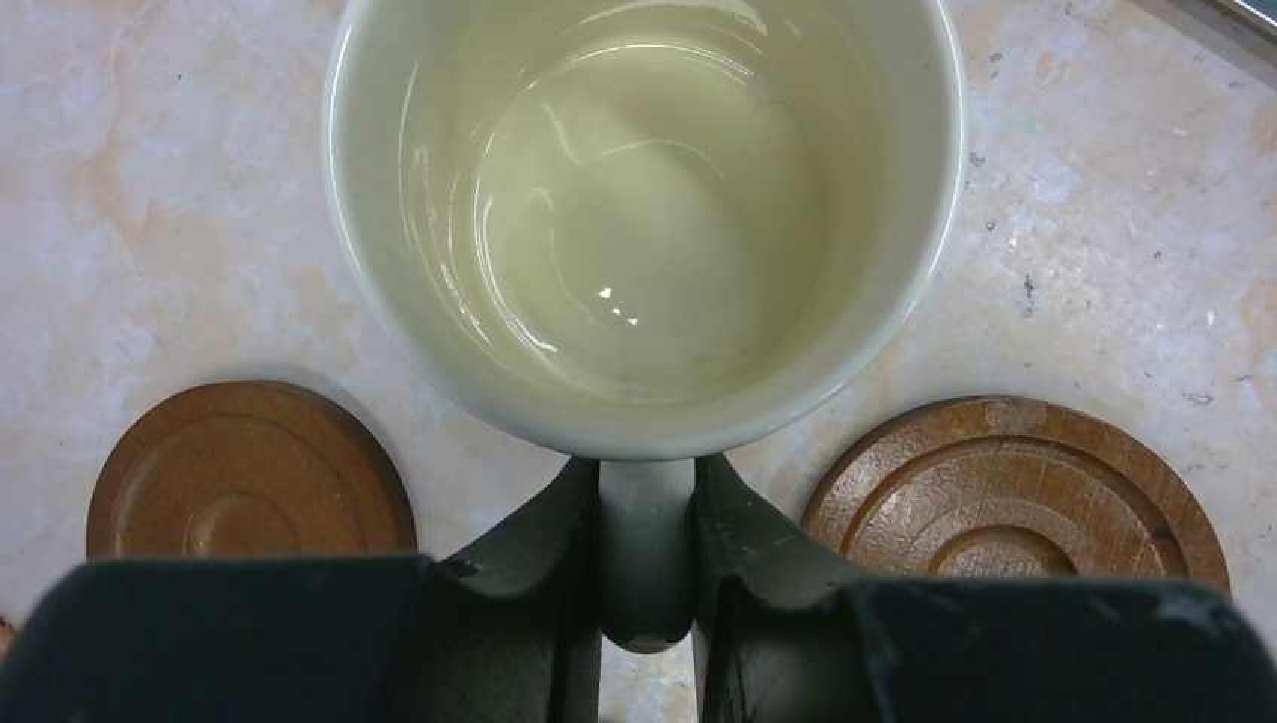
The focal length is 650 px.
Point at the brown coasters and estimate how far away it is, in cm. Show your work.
Position in the image: (249, 469)
Opposite edges: (101, 471), (393, 466)
Apparent span = sqrt((393 - 101)**2 + (471 - 466)**2) = 292 px
Real span ~ 9.6 cm
Depth = focal length * real span / apparent span = 650 * 9.6 / 292 = 21.4 cm
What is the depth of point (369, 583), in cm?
3.3
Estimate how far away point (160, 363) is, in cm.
21.7
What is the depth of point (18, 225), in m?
0.224
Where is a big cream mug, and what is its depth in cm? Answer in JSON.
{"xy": [648, 211], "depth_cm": 12.2}
